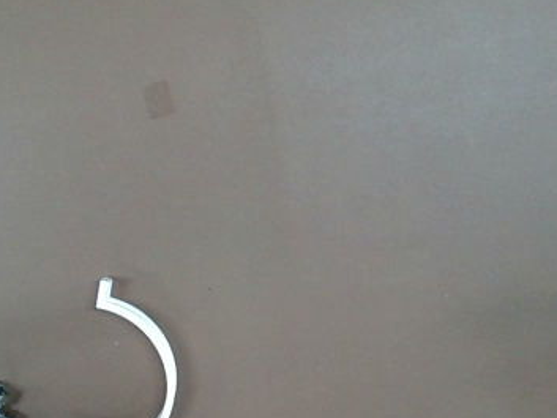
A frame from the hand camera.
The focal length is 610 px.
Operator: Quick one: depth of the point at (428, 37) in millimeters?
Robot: 568 mm
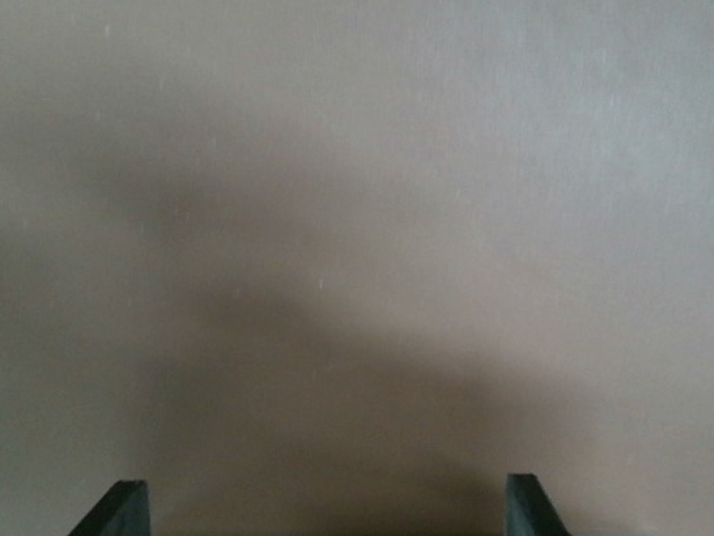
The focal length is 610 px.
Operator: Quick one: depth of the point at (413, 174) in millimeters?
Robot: 264 mm
